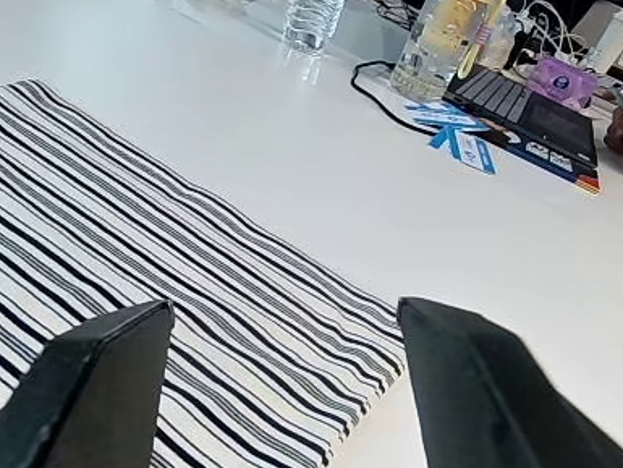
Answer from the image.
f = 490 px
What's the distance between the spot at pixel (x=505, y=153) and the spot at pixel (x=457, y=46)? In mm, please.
~151mm
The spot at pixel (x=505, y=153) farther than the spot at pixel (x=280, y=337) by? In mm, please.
~373mm
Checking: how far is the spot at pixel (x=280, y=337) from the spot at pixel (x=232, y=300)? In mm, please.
~32mm
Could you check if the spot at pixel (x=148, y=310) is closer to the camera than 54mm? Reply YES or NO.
NO
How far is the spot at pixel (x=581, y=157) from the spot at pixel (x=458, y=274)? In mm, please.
~465mm
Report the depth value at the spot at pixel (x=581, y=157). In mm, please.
~709mm
